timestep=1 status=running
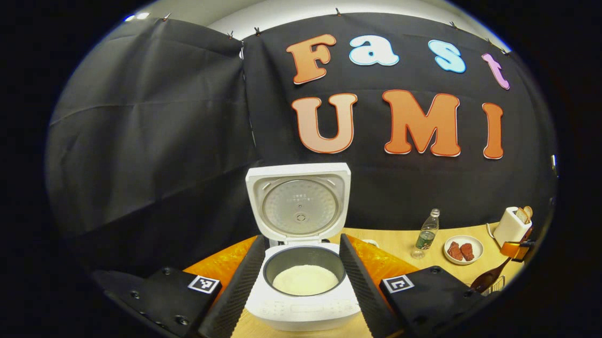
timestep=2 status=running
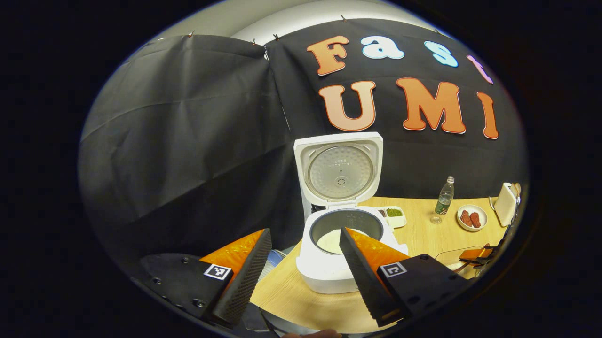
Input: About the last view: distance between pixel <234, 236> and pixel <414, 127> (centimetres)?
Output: 111.2
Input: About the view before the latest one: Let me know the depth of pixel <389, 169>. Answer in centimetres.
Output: 69.3
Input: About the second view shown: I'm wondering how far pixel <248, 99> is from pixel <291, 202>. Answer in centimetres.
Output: 88.0
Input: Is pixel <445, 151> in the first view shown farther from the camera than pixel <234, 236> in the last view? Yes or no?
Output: no
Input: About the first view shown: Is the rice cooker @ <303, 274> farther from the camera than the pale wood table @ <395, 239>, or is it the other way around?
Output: pale wood table
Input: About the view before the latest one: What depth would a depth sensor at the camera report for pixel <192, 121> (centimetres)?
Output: 62.3
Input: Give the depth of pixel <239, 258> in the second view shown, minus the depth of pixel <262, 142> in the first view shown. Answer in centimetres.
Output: -95.6
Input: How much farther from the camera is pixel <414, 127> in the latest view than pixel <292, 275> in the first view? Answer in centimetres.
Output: 12.7
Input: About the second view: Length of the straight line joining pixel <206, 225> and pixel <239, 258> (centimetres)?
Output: 61.7
